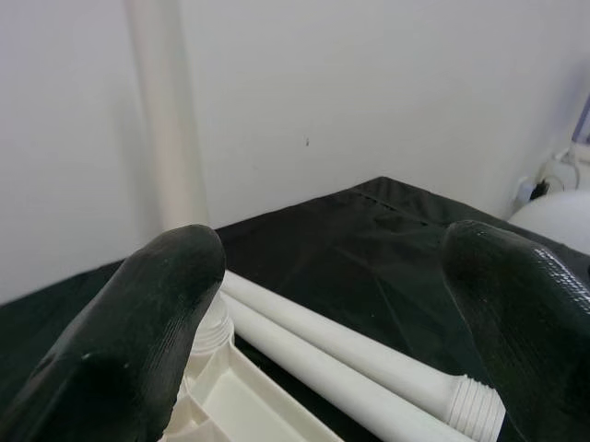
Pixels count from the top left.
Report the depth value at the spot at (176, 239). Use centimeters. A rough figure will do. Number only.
8

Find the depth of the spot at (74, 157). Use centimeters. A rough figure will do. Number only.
35

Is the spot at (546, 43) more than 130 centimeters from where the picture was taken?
no

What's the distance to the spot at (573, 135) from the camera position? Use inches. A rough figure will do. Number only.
48

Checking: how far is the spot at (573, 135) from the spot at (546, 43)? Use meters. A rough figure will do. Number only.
0.50

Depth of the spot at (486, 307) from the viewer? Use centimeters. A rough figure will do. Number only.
8

